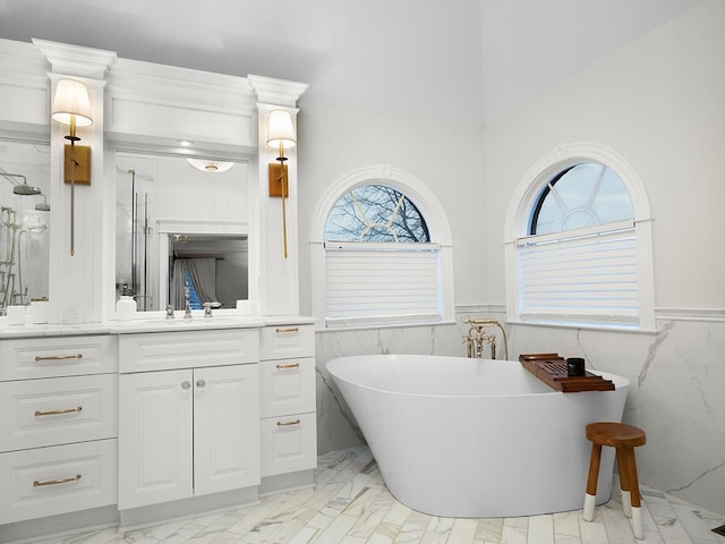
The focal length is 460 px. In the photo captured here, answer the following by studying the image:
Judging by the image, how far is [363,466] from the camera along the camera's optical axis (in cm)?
289

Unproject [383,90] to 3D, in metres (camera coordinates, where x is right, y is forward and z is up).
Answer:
(0.16, 3.48, 1.36)

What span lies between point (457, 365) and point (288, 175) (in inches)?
64.7

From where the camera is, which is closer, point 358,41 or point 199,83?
point 199,83

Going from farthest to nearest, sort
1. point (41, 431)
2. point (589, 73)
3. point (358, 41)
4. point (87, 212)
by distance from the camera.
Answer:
point (358, 41), point (589, 73), point (87, 212), point (41, 431)

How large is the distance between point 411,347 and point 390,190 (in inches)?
47.8

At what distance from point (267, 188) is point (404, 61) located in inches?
62.7

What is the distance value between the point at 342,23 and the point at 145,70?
146 centimetres

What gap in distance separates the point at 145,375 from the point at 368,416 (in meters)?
1.12

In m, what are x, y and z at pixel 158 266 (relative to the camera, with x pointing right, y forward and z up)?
(-1.21, 2.74, 0.03)

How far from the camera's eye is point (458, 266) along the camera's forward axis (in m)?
3.66

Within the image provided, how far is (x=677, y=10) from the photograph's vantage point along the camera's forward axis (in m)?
2.38

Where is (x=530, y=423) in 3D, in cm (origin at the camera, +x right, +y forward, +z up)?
(78, 215, -70)

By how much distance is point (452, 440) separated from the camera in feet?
7.14

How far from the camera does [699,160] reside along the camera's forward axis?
229 centimetres

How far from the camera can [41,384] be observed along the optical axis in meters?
2.07

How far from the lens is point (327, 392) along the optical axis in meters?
3.17

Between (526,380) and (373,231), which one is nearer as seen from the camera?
(526,380)

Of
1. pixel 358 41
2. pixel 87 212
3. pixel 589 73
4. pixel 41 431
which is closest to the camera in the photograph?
pixel 41 431

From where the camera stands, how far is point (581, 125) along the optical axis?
2922 millimetres

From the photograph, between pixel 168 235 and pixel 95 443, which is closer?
pixel 95 443

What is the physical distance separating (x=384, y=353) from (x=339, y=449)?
2.40 feet

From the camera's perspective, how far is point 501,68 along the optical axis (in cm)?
363
